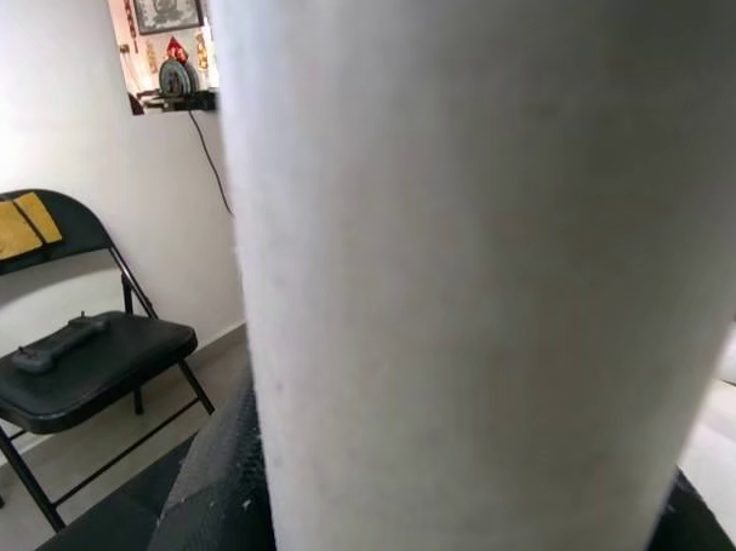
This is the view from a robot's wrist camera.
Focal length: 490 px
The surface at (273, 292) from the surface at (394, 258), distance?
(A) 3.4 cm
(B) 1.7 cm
B
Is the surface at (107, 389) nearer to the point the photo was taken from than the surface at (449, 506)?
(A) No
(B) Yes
A
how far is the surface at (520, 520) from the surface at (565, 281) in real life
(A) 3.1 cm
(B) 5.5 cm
A
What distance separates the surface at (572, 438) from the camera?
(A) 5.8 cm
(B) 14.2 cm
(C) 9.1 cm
A
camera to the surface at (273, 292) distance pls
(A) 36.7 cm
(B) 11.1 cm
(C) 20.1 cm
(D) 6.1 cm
D
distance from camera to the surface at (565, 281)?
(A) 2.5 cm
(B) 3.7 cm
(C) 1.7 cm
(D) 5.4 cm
D
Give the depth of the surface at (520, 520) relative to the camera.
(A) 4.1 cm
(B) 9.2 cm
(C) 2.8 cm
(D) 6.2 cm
D
